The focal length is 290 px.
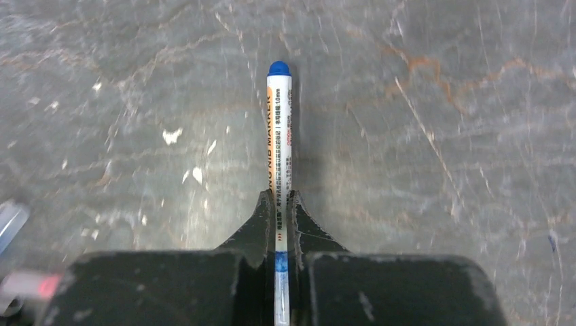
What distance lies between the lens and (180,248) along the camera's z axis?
0.170 meters

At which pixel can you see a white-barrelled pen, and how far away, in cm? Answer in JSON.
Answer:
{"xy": [278, 130], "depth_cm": 13.3}

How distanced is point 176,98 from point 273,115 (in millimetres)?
58

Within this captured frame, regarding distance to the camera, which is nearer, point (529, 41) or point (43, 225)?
point (529, 41)

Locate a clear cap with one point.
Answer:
(9, 220)

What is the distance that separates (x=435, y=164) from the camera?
0.517 feet

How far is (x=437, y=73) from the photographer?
149 mm

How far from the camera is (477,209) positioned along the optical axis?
0.531ft

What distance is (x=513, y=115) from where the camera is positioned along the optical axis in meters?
0.152

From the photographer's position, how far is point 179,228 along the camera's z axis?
0.168m

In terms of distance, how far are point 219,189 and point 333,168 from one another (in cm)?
6.4

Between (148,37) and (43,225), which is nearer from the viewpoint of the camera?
(148,37)

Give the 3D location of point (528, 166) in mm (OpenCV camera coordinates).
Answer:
(130, 1, 157)

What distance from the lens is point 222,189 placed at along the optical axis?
0.534 ft

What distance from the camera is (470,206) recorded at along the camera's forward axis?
16.2 centimetres

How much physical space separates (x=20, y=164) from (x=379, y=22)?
0.684 ft

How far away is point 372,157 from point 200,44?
107mm

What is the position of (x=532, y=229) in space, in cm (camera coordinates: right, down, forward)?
(13.8, 3.7, 16.3)
